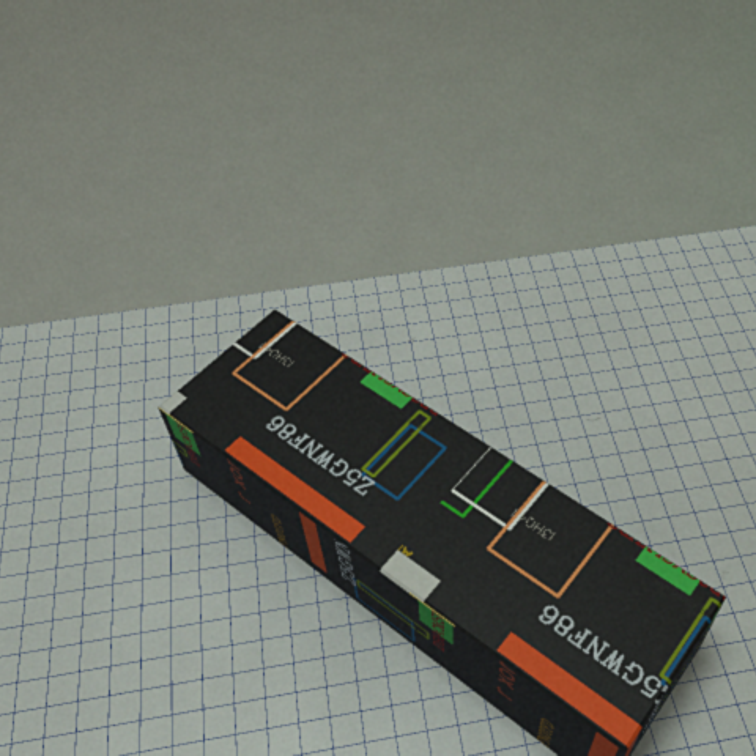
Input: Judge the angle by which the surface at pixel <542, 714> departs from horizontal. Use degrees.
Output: 90
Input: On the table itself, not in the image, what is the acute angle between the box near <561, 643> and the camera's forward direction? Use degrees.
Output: 45
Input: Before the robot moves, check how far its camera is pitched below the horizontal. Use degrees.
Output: 52
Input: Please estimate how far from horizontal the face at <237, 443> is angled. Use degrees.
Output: 0
